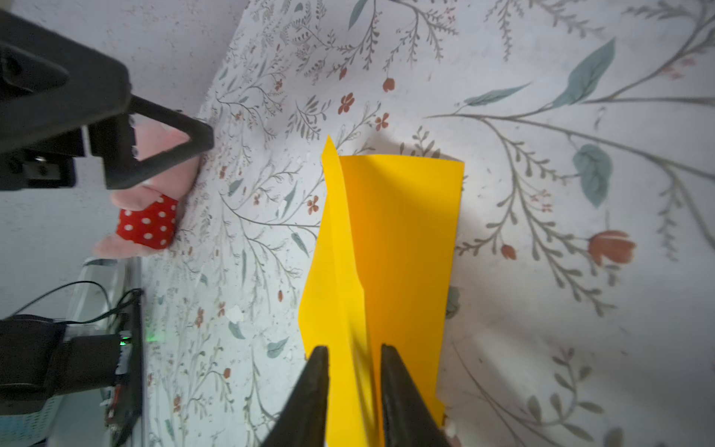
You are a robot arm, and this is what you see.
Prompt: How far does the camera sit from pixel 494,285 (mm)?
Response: 106 mm

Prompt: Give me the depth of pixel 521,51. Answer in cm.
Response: 11.9 cm

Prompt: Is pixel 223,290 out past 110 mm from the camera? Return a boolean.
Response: true

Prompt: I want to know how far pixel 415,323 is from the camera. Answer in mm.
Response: 115 mm

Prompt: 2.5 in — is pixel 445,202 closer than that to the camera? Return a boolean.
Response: false

